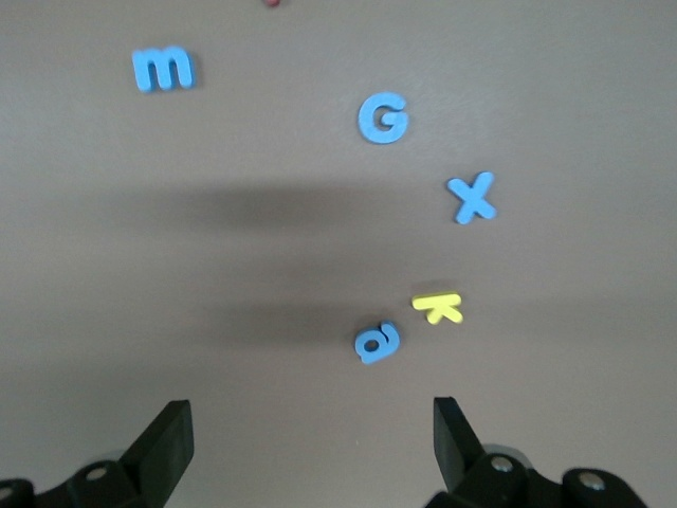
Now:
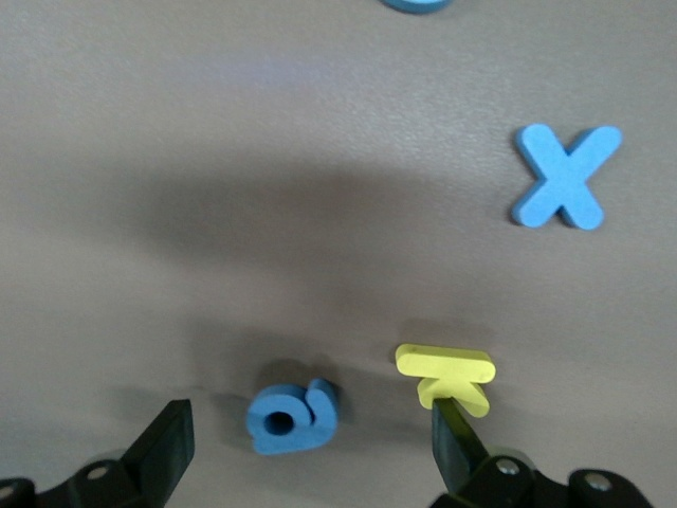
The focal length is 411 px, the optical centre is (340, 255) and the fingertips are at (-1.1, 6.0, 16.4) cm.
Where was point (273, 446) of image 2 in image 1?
[371, 357]
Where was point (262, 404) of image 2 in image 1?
[361, 338]
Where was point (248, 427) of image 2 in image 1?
[356, 351]
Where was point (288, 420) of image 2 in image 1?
[375, 343]
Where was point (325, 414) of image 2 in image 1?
[392, 336]
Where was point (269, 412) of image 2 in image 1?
[365, 341]
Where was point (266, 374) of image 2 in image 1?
[359, 323]
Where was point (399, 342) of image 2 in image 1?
[412, 294]
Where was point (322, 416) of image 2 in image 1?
[391, 337]
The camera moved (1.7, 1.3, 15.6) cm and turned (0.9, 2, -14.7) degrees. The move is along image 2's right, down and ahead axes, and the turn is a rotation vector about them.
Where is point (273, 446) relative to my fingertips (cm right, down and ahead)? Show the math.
Match in image 1: (371, 357)
Lens distortion: small
With the camera's turn undone = (371, 357) rotated by (-0.9, -2, 14.7) degrees = (329, 366)
Parallax in y = 366 − 446 = -80 px
Pixels from centre = 366 − 255 = 111 px
Depth = (focal length × move down − pixels from centre × move ahead) / parallax = (411 × 1.3 − 111 × 15.6) / (-80) = (534.3 − 1731.6) / (-80) = -1197.3 / (-80) = 15.0 cm
Right of the camera = (x − centre x) × depth / focal length = (273 − 340) × 15.0 / 411 = -2.4 cm
Down from the camera = (y − centre y) × depth / focal length = (446 − 255) × 15.0 / 411 = 7.0 cm
From the fingertips = (right, down, depth) − fingertips = (-2.4, 7.0, 15.0) − (-1.1, 6.0, 16.4) = (-1.3, 1.0, -1.4) cm
If I closed now, would that point be between the fingertips? yes
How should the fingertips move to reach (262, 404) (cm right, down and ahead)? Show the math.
Match in image 1: (361, 338)
Lens distortion: small
With the camera's turn undone = (361, 338) rotated by (-0.9, -2, 14.7) degrees = (324, 345)
Parallax in x = 324 − 262 = 62 px
Pixels from centre = 324 − 340 = -16 px
Depth = (focal length × move right − pixels from centre × move ahead) / parallax = (411 × 1.7 − (-16) × 15.6) / 62 = (698.7 − (-249.6)) / 62 = 948.3 / 62 = 15.3 cm
Right of the camera = (x − centre x) × depth / focal length = (262 − 340) × 15.3 / 411 = -2.9 cm
Down from the camera = (y − centre y) × depth / focal length = (404 − 255) × 15.3 / 411 = 5.5 cm
From the fingertips = (right, down, depth) − fingertips = (-2.9, 5.5, 15.3) − (-1.1, 6.0, 16.4) = (-1.8, -0.5, -1.1) cm
If I closed now, would that point be between the fingertips? yes
